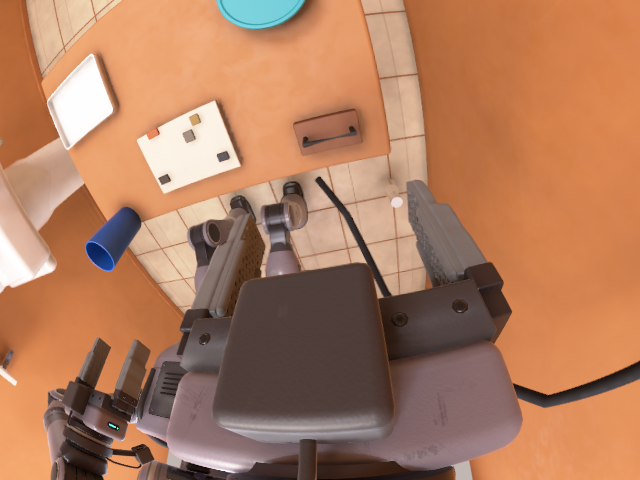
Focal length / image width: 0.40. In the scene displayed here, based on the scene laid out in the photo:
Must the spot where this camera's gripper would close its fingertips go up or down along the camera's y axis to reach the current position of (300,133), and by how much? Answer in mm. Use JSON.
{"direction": "up", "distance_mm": 133}

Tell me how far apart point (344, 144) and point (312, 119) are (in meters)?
0.06

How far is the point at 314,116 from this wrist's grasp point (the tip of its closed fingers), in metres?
0.24

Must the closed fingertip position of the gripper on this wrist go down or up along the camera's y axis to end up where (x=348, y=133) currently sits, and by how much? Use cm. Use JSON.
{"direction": "up", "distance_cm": 12.2}

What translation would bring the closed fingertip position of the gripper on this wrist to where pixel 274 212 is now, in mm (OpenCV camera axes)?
(-161, -78, 706)

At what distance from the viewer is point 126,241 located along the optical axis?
1.281 feet

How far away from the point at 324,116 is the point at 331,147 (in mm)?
47

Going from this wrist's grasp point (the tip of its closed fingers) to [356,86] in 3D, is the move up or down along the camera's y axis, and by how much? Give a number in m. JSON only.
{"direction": "up", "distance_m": 0.197}

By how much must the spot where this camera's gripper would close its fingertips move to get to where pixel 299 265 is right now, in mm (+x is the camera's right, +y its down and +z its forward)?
(-75, 100, 700)

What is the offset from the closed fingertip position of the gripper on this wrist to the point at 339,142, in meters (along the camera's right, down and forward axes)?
(0.021, -0.123, 0.190)

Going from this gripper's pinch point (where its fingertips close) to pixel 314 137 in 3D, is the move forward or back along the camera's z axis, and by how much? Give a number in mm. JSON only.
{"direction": "forward", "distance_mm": 185}

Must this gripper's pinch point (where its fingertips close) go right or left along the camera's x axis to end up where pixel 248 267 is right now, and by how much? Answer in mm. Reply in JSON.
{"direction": "left", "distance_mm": 46}

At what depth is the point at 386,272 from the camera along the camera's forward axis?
1.68 meters

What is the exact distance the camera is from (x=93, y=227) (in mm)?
1213

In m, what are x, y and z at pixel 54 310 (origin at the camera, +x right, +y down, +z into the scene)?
(-1.420, 0.377, 0.820)

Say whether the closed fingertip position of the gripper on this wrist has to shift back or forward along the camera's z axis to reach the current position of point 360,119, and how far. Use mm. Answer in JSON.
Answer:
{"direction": "forward", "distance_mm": 185}

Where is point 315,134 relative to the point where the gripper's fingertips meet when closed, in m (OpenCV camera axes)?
(-0.013, -0.132, 0.183)

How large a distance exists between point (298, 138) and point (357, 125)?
0.277 ft

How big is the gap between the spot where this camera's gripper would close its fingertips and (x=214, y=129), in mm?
279

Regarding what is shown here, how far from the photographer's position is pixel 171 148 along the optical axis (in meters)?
0.34
